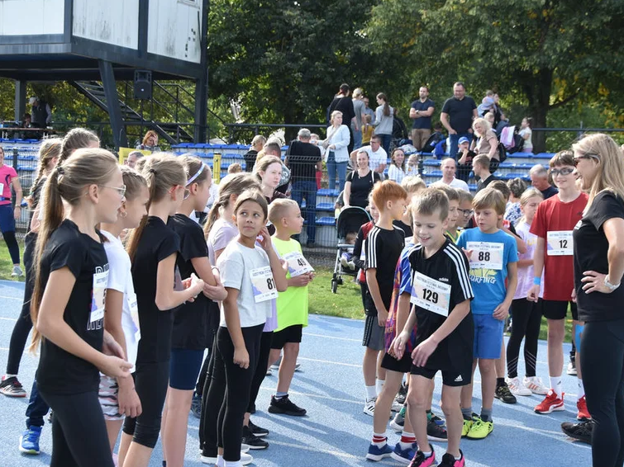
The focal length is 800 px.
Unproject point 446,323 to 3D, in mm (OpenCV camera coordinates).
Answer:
(824, 549, 4870)

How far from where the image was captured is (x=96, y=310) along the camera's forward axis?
337 cm

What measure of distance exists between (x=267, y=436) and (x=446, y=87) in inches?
935

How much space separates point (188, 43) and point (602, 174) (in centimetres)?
2191

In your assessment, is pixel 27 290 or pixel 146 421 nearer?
pixel 146 421

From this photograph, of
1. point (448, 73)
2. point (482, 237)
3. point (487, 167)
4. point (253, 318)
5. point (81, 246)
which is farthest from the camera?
point (448, 73)

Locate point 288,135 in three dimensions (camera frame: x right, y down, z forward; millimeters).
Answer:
(-854, -3525, 29034)

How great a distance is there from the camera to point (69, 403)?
3263 millimetres

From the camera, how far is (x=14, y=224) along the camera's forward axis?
43.1ft

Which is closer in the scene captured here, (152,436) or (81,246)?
(81,246)

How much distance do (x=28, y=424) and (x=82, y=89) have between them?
81.2 feet

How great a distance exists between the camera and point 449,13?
25442mm

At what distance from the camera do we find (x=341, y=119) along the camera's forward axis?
52.0 feet

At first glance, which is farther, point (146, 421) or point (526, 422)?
point (526, 422)

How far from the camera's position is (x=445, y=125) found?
646 inches

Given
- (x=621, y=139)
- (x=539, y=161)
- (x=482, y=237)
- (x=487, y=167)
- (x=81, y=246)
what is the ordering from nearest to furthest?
(x=81, y=246) < (x=482, y=237) < (x=487, y=167) < (x=539, y=161) < (x=621, y=139)

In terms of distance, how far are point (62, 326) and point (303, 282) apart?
2.77 metres

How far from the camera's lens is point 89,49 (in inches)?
840

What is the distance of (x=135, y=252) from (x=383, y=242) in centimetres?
233

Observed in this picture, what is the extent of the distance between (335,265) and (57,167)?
9647 mm

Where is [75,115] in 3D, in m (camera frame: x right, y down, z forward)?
(-11.78, -5.88, 40.92)

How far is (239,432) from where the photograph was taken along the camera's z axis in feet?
16.0

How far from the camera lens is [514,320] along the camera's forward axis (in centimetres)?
730
